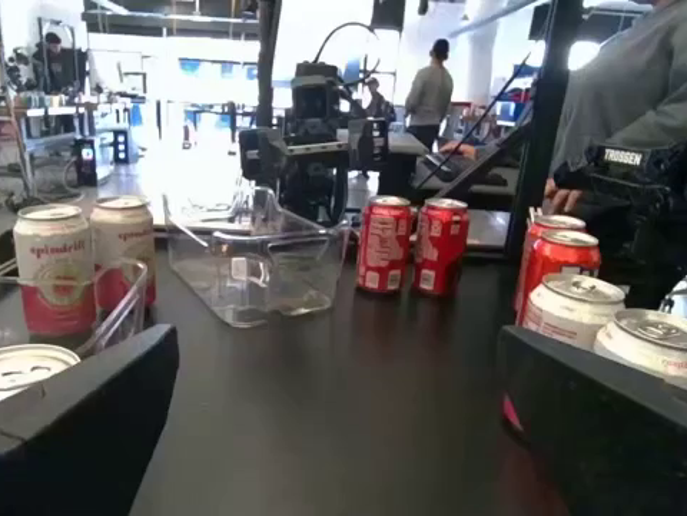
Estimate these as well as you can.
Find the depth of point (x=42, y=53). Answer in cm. Looks like 322.6 centimetres.
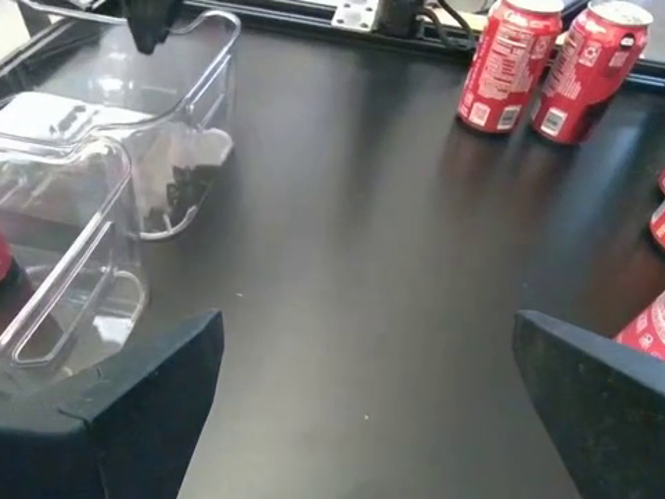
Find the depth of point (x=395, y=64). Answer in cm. Looks like 53.7 centimetres.
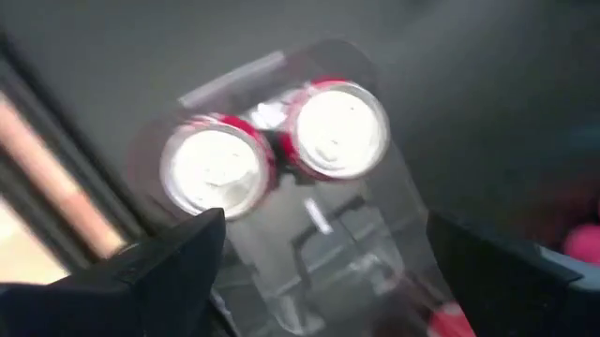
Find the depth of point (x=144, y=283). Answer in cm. Looks like 6.4 centimetres.
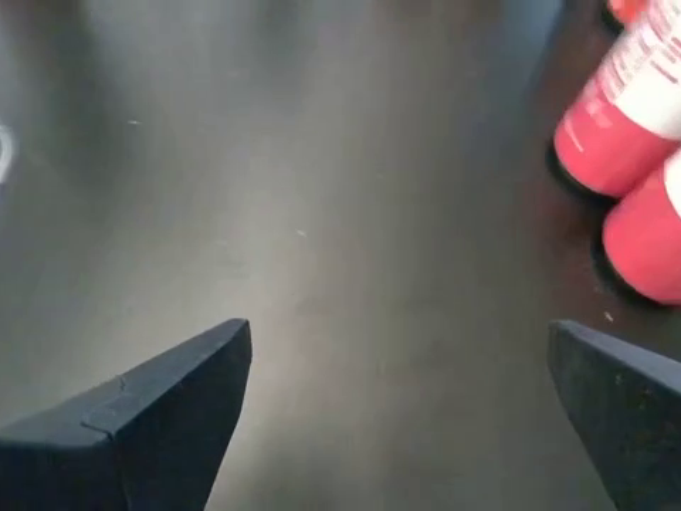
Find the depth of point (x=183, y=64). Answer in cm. Looks like 28.6 centimetres.
